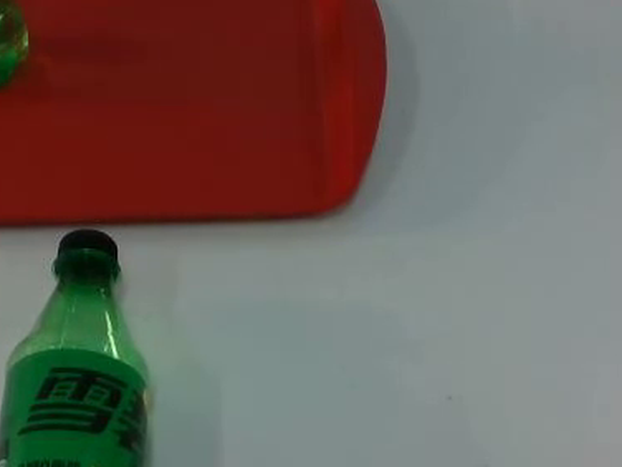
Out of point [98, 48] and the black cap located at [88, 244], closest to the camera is the black cap located at [88, 244].
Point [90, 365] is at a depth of 400 millimetres.
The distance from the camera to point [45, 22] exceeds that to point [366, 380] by 188 millimetres.
